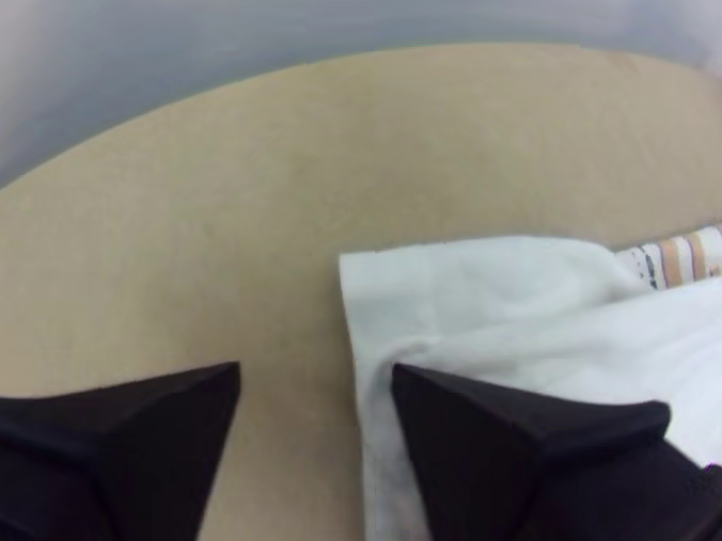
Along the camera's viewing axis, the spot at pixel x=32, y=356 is 12.1 cm out.
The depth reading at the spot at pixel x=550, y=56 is 20.0 cm.
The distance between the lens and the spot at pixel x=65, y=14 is 15.7 cm.
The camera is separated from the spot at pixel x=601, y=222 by 16.2 cm.
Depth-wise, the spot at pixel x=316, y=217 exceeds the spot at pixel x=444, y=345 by 2.8 cm.
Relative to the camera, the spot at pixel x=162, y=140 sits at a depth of 15.7 cm.
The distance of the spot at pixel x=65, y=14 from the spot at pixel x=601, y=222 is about 38.2 cm.
